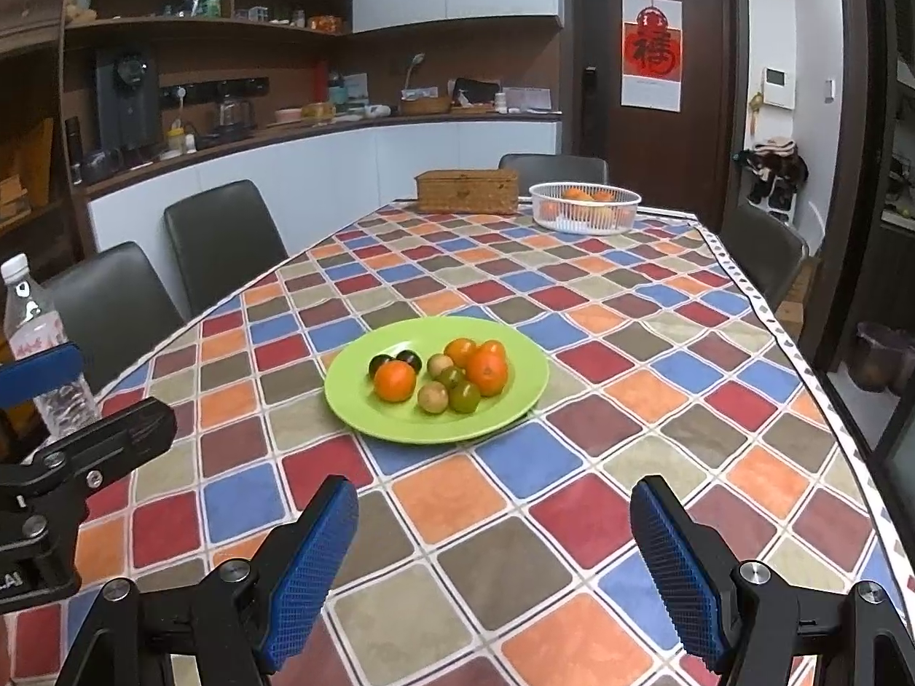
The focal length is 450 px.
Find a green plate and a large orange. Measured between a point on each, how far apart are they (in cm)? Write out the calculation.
Green plate: at (351, 399), depth ≈ 40.2 cm
Large orange: at (485, 365), depth ≈ 40.9 cm
Offset in the image plane ≈ 12.8 cm
Depth offset = 40.9 - 40.2 = 0.7 cm
Distance = √(offset in the image plane² + depth offset²) = √(12.8² + 0.7²) = 12.8 cm
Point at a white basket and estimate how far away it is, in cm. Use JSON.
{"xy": [566, 215], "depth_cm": 89.5}
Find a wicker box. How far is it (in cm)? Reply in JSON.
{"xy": [444, 191], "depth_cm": 105.9}
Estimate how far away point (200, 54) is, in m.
1.193
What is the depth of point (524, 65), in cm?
191.4
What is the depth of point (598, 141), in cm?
221.7
